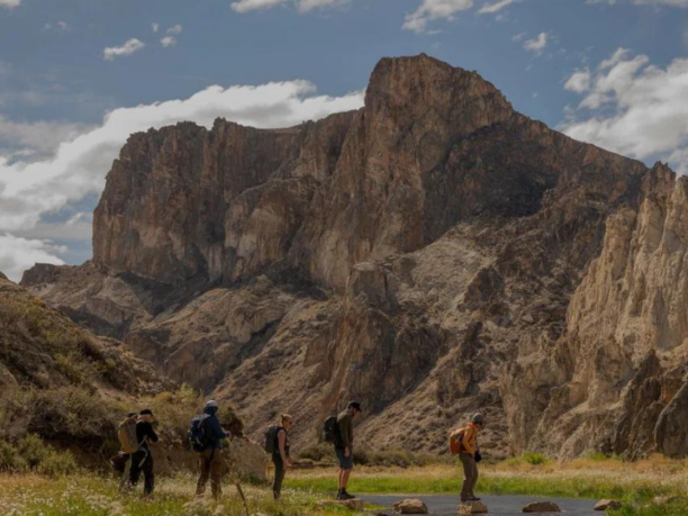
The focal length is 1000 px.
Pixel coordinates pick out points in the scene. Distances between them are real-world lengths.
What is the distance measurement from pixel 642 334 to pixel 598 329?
8909 mm

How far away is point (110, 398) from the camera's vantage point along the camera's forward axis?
1091 inches

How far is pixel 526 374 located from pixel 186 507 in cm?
6835

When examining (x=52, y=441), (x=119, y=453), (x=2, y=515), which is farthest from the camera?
(x=52, y=441)

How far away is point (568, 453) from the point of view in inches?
2470

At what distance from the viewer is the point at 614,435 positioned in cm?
5639

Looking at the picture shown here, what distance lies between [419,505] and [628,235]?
5693cm

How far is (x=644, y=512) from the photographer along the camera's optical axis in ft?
63.6

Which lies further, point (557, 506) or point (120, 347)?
point (120, 347)

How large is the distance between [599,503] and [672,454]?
26593 mm

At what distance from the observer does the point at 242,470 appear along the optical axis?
27.3 meters

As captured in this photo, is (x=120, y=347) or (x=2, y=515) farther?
(x=120, y=347)

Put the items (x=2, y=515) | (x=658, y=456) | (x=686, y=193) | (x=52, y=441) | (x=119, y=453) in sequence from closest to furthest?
(x=2, y=515) → (x=119, y=453) → (x=52, y=441) → (x=658, y=456) → (x=686, y=193)

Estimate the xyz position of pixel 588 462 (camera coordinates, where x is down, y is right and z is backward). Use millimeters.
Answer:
(11233, 13424, -54720)

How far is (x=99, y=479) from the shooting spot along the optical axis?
731 inches

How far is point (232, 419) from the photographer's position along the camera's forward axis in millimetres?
30318

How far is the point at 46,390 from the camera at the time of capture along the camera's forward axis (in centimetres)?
2440

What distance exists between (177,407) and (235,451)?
8.43ft

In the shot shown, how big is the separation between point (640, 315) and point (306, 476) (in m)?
25.6

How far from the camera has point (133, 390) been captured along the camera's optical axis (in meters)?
30.7

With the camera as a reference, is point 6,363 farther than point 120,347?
No

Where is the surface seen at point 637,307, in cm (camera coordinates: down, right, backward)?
(338, 2009, -6814)

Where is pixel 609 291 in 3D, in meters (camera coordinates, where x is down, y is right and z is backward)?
(2.53, 19.98, -74.97)
